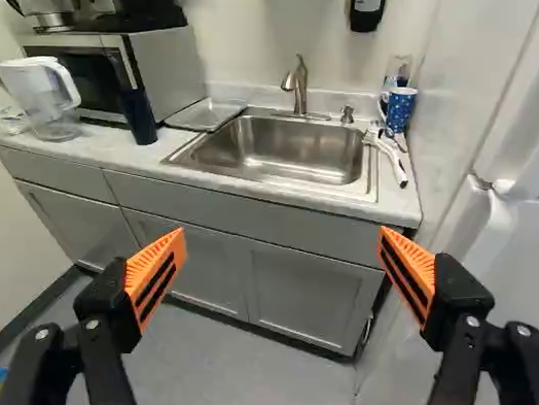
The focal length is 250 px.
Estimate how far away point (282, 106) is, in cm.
108.1
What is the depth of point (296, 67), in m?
1.00
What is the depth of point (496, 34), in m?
0.34
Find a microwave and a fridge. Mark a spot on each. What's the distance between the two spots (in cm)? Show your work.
Microwave: pixel (157, 64), depth: about 87.9 cm
Fridge: pixel (504, 134), depth: about 29.1 cm
Offset in the image plane: about 79.3 cm
Depth offset = 87.9 - 29.1 = 58.8 cm
Distance = sqrt(offset in the image plane^2 + depth offset^2) = sqrt(79.3^2 + 58.8^2) = 98.7 cm
